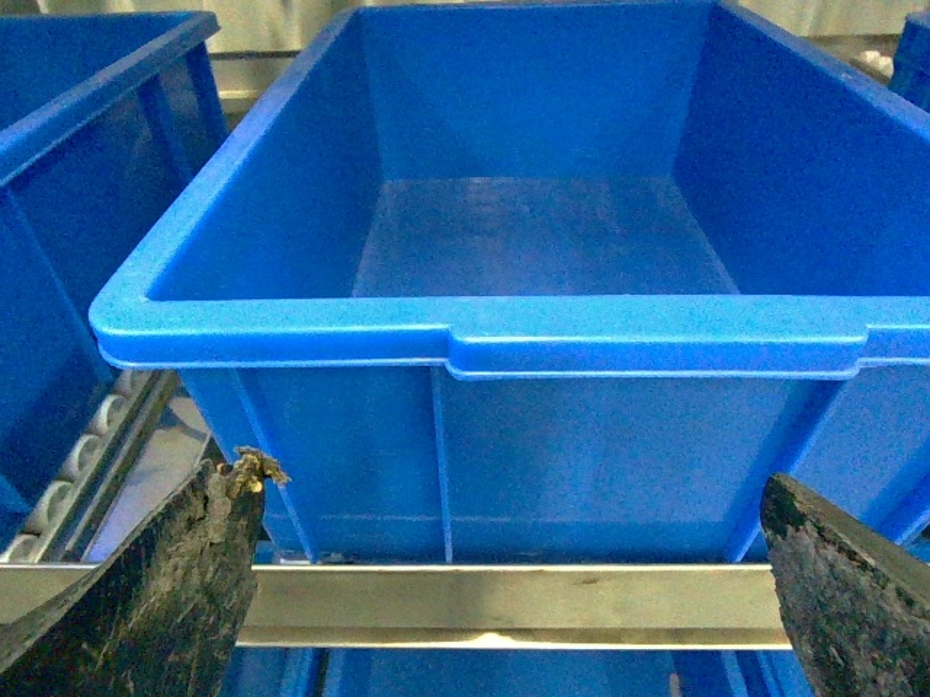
**If I wanted my jaws lined up with the blue box at 544,275, how far would I slide sideways (inches)? Roughly is fine. Just the number. Use signs: + is right.**
+2

**How far should the end effector advance along its axis to be level with the blue box at 544,275 (inches)? Roughly is fine. Just the number.**
15

